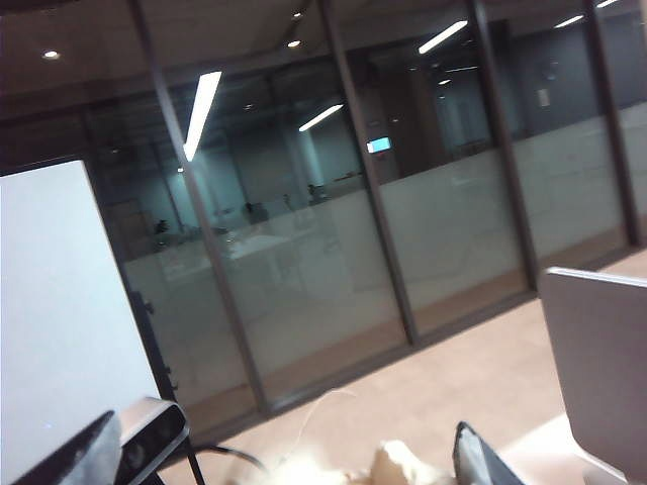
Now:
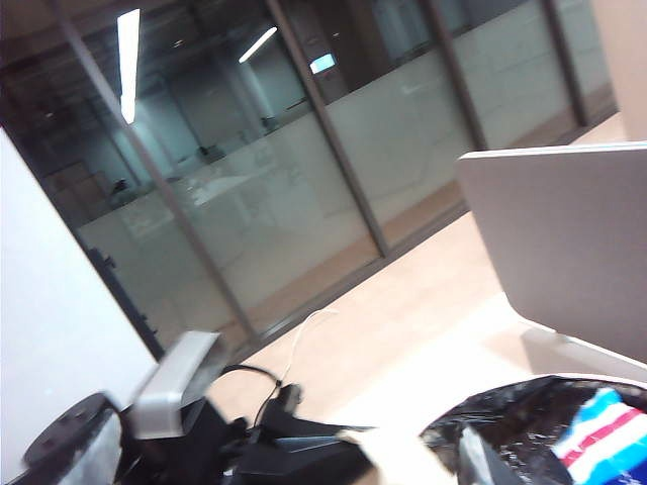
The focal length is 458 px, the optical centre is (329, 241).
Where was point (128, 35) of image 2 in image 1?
[205, 93]
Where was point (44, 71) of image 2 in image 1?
[122, 111]
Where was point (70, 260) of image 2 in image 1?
[108, 297]
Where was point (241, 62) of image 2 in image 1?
[300, 131]
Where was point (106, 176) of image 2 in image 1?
[152, 215]
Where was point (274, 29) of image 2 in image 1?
[338, 107]
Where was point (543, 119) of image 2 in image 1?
[592, 232]
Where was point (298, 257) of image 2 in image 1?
[324, 328]
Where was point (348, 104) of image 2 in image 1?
[398, 186]
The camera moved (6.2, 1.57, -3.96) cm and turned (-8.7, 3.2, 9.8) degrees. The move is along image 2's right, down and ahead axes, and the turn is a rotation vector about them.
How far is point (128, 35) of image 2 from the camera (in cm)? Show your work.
In image 1: (205, 93)
Lens distortion: small
With the camera's turn undone = (205, 93) rotated by (8.7, -3.2, -9.8) degrees = (137, 36)
Shift in x = 137 - 128 = 9 px, too small to triangulate
Estimated depth: about 254.3 cm
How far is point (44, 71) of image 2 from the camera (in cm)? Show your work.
In image 1: (122, 111)
Lens distortion: small
With the camera's turn undone = (122, 111) rotated by (8.7, -3.2, -9.8) degrees = (51, 71)
Shift in x = 51 - 44 = 7 px, too small to triangulate
Estimated depth: about 238.2 cm
